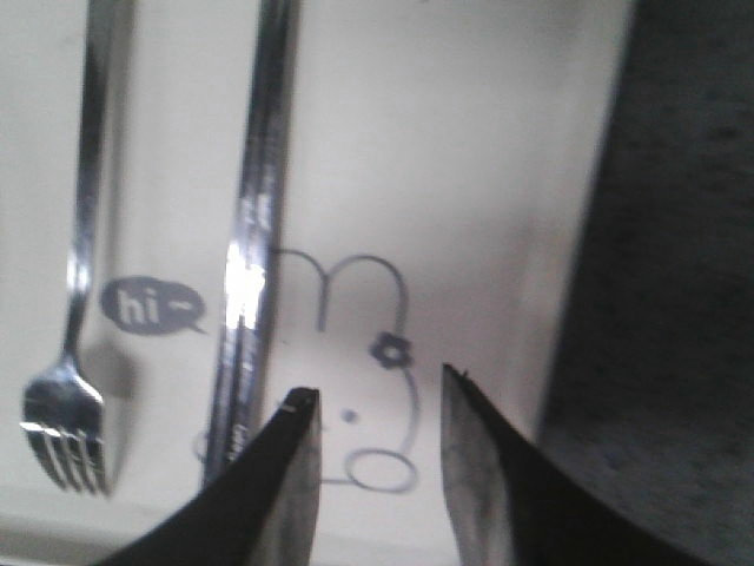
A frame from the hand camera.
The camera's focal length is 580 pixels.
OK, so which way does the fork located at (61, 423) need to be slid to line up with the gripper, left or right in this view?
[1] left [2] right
2
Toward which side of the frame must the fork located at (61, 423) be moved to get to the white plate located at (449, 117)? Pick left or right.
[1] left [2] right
2
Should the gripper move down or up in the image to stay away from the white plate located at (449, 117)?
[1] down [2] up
1
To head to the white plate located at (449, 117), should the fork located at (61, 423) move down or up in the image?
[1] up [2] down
1
